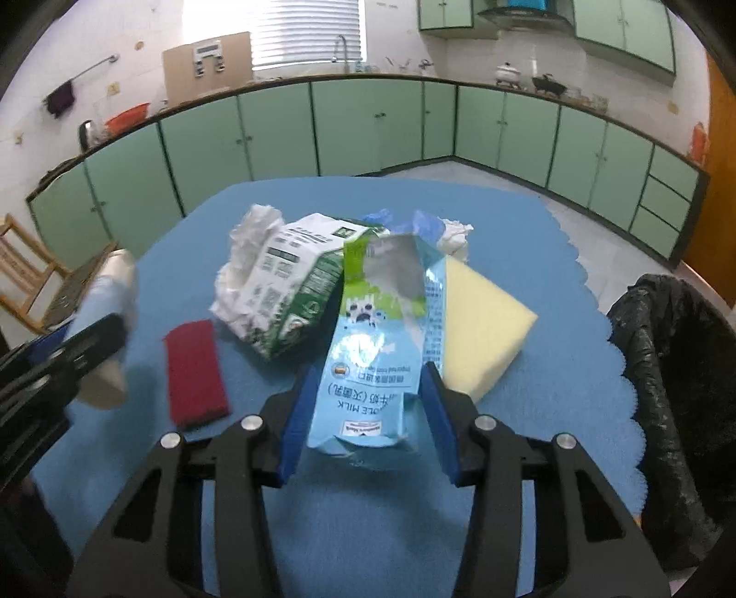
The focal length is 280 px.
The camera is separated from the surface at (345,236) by 194 millimeters.
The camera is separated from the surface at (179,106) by 881 millimeters.
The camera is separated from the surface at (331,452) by 96 millimeters.
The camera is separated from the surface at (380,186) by 401 millimeters.
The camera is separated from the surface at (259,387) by 166 millimeters.
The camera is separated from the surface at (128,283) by 115 millimeters.
